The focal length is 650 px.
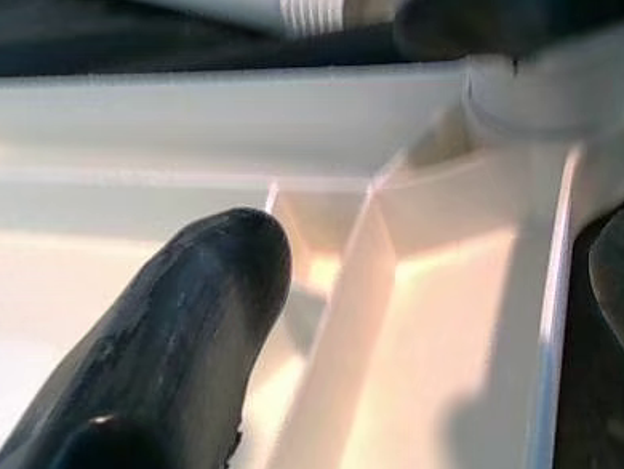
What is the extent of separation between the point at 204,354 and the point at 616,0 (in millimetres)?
100

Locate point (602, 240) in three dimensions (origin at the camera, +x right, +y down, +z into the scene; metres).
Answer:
(0.047, 0.001, 0.099)

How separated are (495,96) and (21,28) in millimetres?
353

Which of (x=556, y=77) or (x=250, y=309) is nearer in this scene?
(x=250, y=309)

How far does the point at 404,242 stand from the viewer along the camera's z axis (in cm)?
20.8

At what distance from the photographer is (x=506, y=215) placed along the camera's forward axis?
19.9cm

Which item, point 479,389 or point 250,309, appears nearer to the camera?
point 250,309

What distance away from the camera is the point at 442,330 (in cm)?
19.0

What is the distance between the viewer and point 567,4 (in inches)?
4.56

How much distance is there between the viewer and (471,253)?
0.671ft

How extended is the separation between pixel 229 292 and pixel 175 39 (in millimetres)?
291

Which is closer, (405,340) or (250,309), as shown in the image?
(250,309)

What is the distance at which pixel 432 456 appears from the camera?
166 mm

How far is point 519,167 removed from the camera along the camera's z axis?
18.8 centimetres

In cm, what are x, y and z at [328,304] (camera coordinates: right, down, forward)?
(0.5, 1.9, 17.9)

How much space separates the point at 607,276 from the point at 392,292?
0.110 metres

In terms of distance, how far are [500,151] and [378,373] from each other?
75 mm

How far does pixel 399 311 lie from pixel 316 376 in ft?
0.139

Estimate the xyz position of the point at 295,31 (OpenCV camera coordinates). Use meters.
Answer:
(-0.007, -0.087, 0.273)

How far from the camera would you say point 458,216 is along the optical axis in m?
0.201

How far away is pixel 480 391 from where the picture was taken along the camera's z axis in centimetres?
17.2
